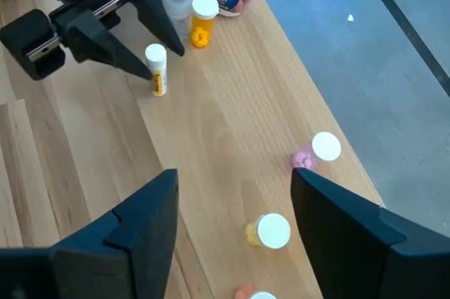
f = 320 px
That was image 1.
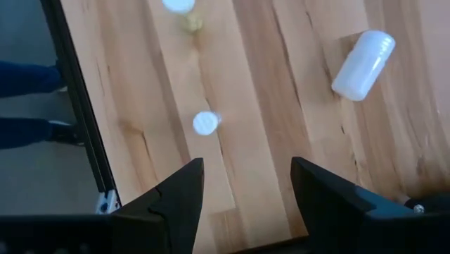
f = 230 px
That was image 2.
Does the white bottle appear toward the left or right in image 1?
left
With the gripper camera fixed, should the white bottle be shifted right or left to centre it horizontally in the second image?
left
